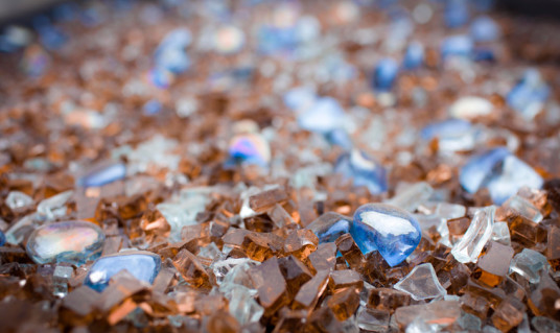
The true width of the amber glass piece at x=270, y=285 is 0.007 meters.
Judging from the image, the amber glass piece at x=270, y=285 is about 0.012 meters long.
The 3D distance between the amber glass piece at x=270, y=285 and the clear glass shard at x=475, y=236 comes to 0.053 meters.
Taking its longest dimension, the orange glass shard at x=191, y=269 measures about 0.011 meters.
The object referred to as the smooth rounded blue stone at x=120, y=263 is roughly 0.018 meters long.
